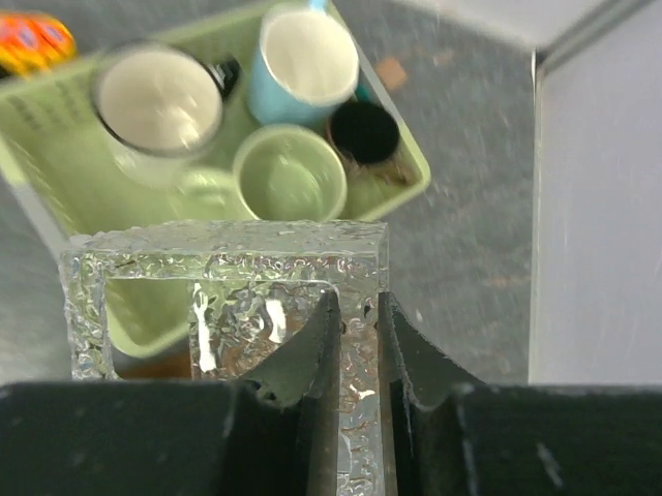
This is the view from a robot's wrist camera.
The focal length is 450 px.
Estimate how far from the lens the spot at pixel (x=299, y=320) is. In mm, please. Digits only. 160
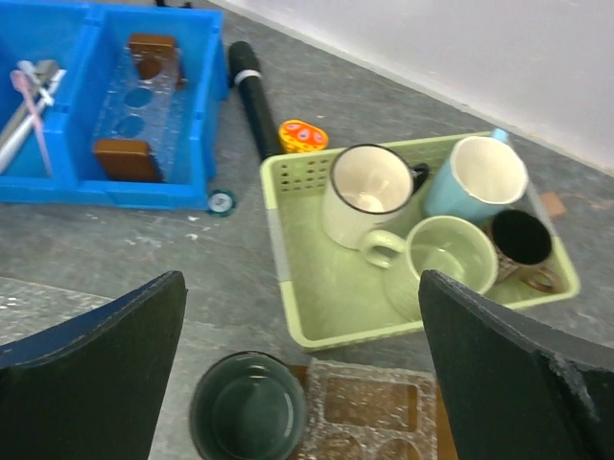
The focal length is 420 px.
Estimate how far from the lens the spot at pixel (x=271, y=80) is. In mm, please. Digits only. 618
